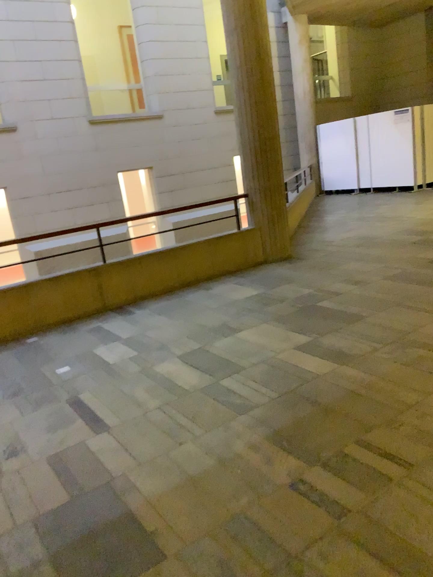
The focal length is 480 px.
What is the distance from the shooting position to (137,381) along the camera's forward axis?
3324 mm

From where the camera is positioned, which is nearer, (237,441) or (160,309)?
(237,441)

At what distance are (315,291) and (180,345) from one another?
1596 mm

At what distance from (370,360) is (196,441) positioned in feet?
4.26

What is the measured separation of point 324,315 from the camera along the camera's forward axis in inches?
160

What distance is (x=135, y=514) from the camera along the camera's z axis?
2.02 m

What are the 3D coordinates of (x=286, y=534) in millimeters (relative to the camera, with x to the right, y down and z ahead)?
(264, 940, 1792)

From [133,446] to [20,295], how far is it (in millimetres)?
2771

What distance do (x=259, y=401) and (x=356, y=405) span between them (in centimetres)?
55

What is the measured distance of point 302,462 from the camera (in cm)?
220

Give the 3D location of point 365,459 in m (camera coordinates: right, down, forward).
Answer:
(0.67, 0.79, 2.15)

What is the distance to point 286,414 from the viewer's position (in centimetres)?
262

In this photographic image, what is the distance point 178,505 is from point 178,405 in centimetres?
89

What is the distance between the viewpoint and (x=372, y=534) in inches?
68.5

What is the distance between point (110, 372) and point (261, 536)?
2001 millimetres

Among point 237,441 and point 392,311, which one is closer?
point 237,441

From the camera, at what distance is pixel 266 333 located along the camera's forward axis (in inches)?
151

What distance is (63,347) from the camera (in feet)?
13.8

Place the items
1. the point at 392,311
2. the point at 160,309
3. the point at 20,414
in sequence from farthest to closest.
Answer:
the point at 160,309 → the point at 392,311 → the point at 20,414

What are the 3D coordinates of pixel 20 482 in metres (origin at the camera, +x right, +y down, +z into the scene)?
(-0.96, 0.98, 2.36)

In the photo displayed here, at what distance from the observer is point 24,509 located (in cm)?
215

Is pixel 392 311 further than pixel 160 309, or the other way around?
pixel 160 309

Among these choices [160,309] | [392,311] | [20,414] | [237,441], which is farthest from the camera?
[160,309]
